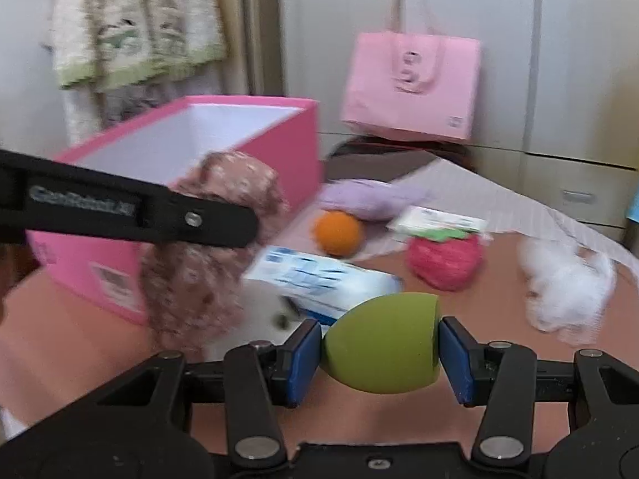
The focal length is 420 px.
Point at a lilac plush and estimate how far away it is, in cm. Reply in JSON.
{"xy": [365, 200], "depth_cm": 37.6}
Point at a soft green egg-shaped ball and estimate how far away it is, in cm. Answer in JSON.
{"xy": [380, 347], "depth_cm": 13.0}
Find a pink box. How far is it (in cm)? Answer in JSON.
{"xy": [155, 147], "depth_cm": 46.8}
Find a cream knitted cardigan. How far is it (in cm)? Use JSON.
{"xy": [136, 9], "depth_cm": 89.9}
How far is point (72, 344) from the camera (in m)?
0.265
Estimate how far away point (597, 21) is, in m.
0.842
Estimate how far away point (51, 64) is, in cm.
116.9
